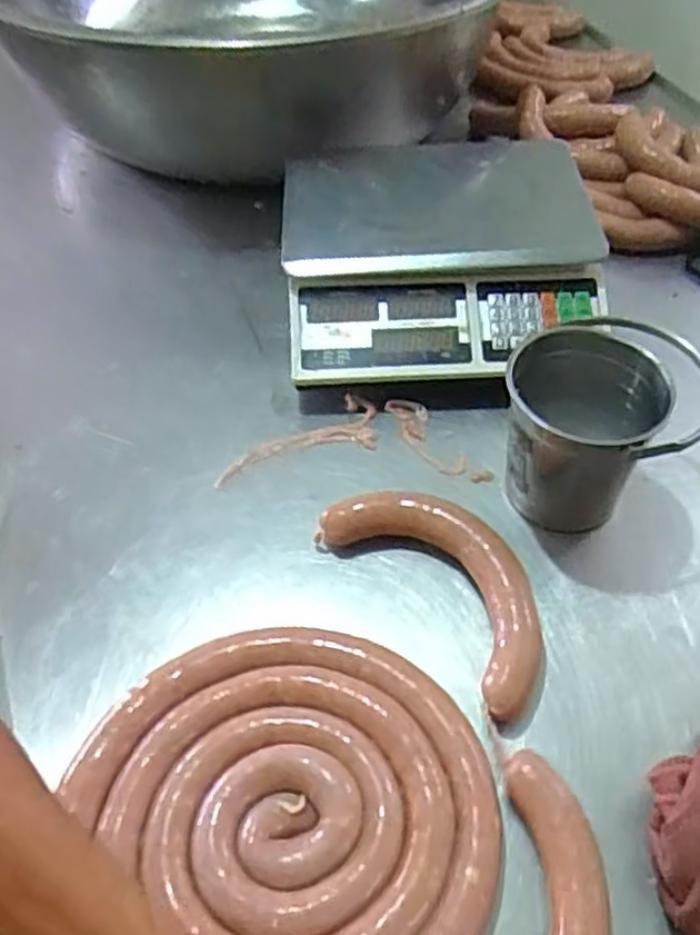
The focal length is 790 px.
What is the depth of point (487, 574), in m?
0.624
